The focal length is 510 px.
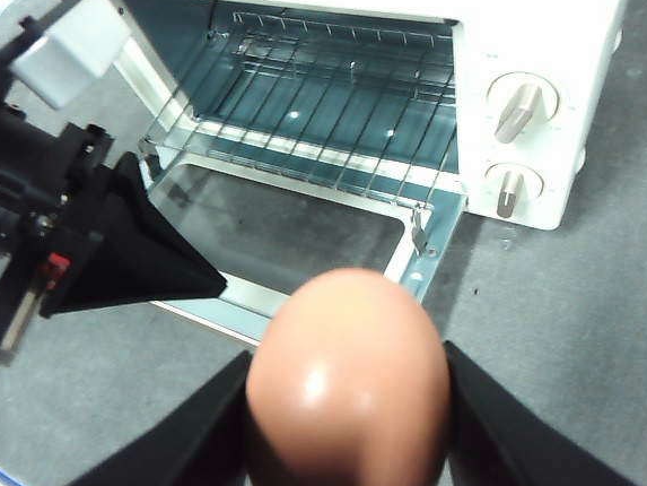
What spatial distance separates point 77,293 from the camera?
0.252 meters

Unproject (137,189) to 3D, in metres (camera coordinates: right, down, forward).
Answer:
(-0.095, -0.027, 0.265)

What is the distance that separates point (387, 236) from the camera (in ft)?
1.380

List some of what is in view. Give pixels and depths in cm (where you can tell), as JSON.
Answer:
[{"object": "open door", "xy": [431, 265]}, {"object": "oven", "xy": [561, 17], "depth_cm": 22.1}, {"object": "reddish-brown egg", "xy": [346, 390], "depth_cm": 8.7}]

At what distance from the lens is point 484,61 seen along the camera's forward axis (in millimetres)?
258

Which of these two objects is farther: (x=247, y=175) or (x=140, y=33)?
(x=247, y=175)

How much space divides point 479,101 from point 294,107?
0.247 m

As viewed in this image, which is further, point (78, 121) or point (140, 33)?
point (78, 121)

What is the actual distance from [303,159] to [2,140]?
244 mm

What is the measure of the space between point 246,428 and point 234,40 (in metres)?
0.468

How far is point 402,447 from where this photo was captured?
0.087 meters

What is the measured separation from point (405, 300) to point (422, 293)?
276 millimetres

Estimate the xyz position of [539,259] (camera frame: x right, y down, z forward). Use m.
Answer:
(0.162, 0.012, 0.378)

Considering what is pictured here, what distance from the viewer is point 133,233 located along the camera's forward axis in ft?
0.855

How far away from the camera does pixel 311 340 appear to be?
0.307ft

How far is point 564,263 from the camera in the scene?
1.217ft

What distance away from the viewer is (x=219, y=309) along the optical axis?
419mm

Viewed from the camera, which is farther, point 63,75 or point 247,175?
point 247,175
